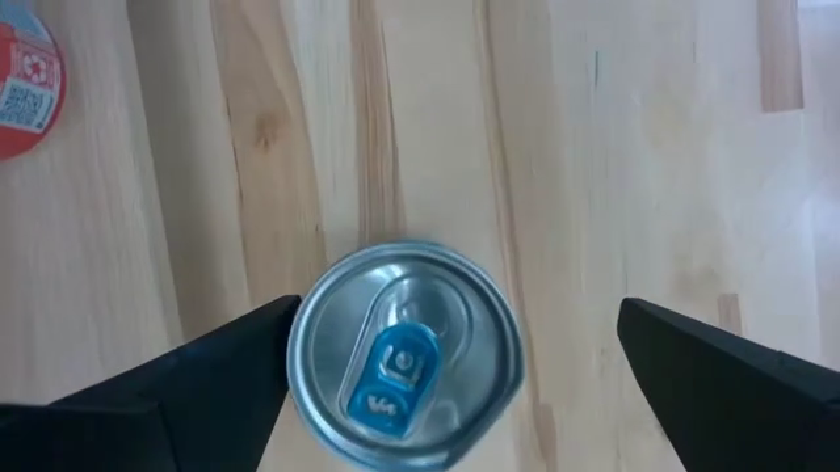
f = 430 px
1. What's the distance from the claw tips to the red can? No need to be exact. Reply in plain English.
The separation between the fingertips and the red can measures 7 in.
